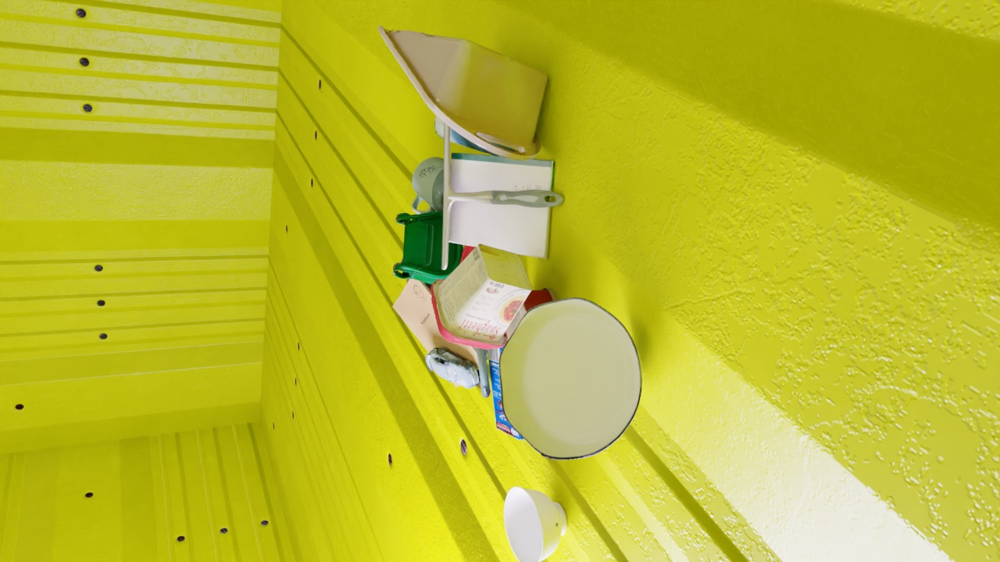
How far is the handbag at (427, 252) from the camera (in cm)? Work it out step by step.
Endpoints: (429, 211), (428, 284)
True size ≈ 13.0 cm
Apparent size = sqrt((429 - 428)^2 + (284 - 211)^2) = 73 px
Focal length ≈ 720 px
Distance from the camera = focal length * true size / apparent size = 720 * 13.0 / 73 = 128.2 cm
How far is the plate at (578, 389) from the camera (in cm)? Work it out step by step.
Endpoints: (570, 298), (570, 459)
True size ≈ 21.0 cm
Apparent size = 459 - 298 = 161 px
Distance from the camera = focal length * true size / apparent size = 720 * 21.0 / 161 = 93.9 cm
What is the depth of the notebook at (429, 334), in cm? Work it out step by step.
Endpoints: (403, 288), (476, 386)
True size ≈ 23.3 cm
Apparent size = sqrt((476 - 403)^2 + (386 - 288)^2) = 122 px
Distance from the camera = focal length * true size / apparent size = 720 * 23.3 / 122 = 137.5 cm
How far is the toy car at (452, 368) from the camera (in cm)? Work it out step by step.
Endpoints: (425, 355), (479, 383)
True size ≈ 11.3 cm
Apparent size = sqrt((479 - 425)^2 + (383 - 355)^2) = 61 px
Distance from the camera = focal length * true size / apparent size = 720 * 11.3 / 61 = 133.4 cm
